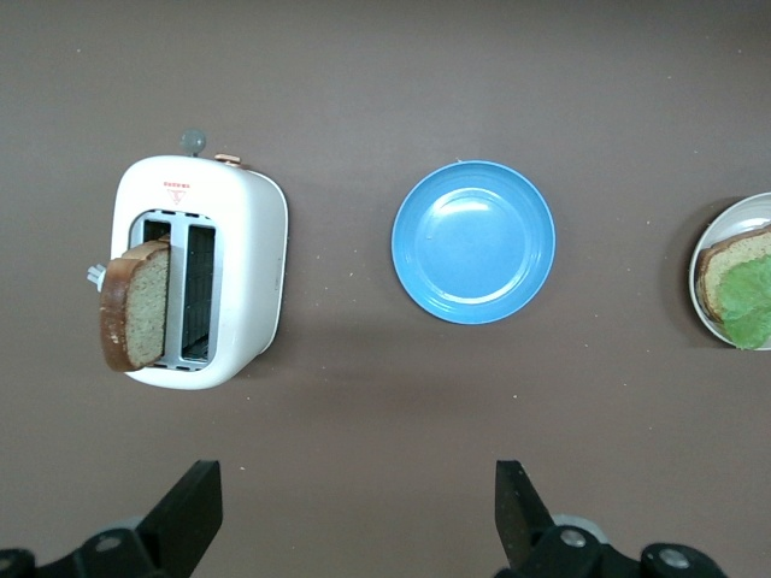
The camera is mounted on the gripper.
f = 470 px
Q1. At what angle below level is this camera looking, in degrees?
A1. 82 deg

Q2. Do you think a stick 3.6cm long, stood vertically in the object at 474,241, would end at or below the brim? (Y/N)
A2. N

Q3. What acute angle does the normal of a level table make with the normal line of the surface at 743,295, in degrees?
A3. 17 deg

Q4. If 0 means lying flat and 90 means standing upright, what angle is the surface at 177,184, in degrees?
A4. 3 deg

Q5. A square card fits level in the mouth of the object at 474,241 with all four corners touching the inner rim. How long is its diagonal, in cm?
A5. 18.6cm

